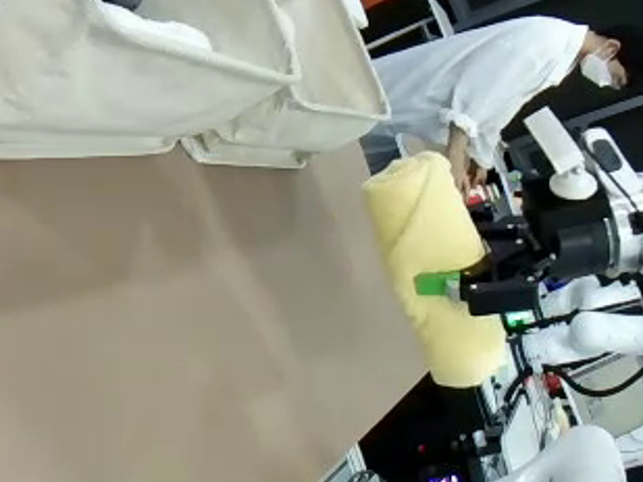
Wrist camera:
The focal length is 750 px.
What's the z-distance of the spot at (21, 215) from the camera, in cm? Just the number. 43.9
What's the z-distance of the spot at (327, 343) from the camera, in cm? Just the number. 80.3
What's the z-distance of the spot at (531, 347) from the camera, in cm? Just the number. 214.0
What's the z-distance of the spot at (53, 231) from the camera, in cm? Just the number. 46.2
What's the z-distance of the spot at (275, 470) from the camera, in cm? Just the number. 61.2
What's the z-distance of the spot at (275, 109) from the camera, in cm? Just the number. 64.1
